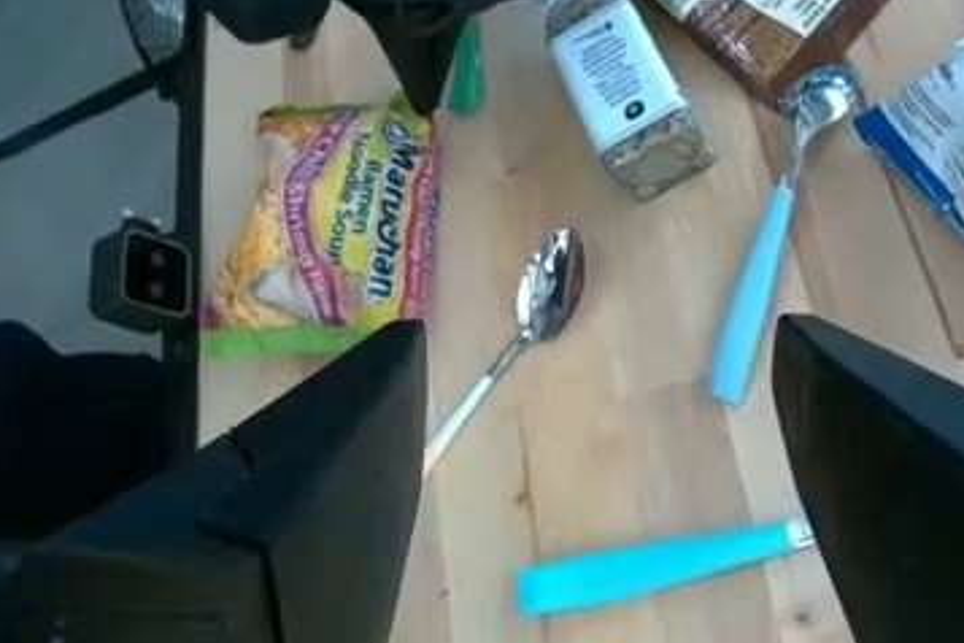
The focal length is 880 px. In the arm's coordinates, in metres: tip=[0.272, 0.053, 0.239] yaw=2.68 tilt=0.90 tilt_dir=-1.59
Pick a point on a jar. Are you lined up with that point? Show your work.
Jar: at (633, 109)
Where the gripper would land if it went straight down: (903, 523)
Gap right in the picture ≈ -0.074 m
Gap up in the picture ≈ 0.164 m
Picture right, in the arm's axes = (cos(yaw), sin(yaw)) = (cos(2.68), sin(2.68)) = (-0.895, 0.445)
Picture up, in the arm's axes = (-sin(yaw), cos(yaw)) = (-0.445, -0.895)
Move = gap right · picture right + gap up · picture up = -0.074 · (-0.895, 0.445) + 0.164 · (-0.445, -0.895) = (-0.007, -0.180) m
Goal = tip + move = (0.272, 0.053) + (-0.007, -0.180) = (0.265, -0.127) m
Length of the move = √((-0.007)² + (-0.180)²) = 0.180 m
Lined up (within 0.02 m)? 0.180 ≥ 0.02, so no
